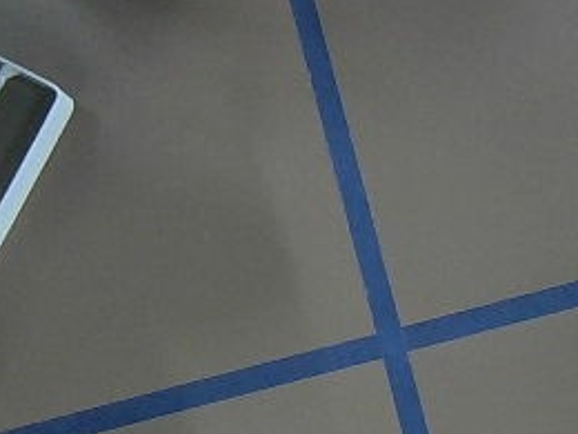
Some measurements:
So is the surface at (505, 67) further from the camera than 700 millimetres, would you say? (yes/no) no
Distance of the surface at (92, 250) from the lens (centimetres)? 42.2 centimetres
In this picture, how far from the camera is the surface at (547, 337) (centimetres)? 38.7 centimetres
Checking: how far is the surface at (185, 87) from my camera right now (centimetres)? 43.0 centimetres
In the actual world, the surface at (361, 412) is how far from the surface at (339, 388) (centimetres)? 1.3 centimetres
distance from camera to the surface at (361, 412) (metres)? 0.392 metres
